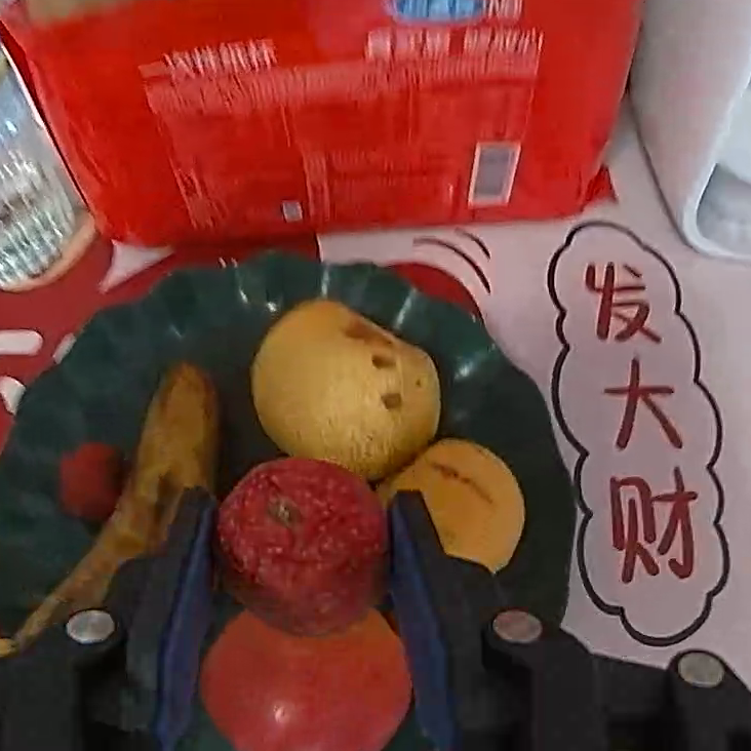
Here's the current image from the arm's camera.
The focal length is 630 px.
Input: If the dark green leaf-shaped plate at (204,316) were picked up and set down at the round yellow fruit at (347,395), which way would it have moved across the image: left or right?
Output: Right.
Input: On the screen, which way vertically is the dark red rough-skinned fruit at (301,528) from the dark green leaf-shaped plate at (204,316)? Up or down?
Output: Down.
Input: Is the dark red rough-skinned fruit at (301,528) too wide to fit in a gripper that opens to 1 cm?
Output: Yes.
Input: Would a robot that picked up the dark red rough-skinned fruit at (301,528) and carried it to the dark green leaf-shaped plate at (204,316) need to move it farther from the camera or closer to the camera?
Output: Farther.
Input: in terms of distance from the camera, is the dark red rough-skinned fruit at (301,528) farther or closer than the round yellow fruit at (347,395)?
Output: Closer.
Input: With respect to the picture, does the round yellow fruit at (347,395) head down or up to reach the dark red rough-skinned fruit at (301,528)?
Output: Down.
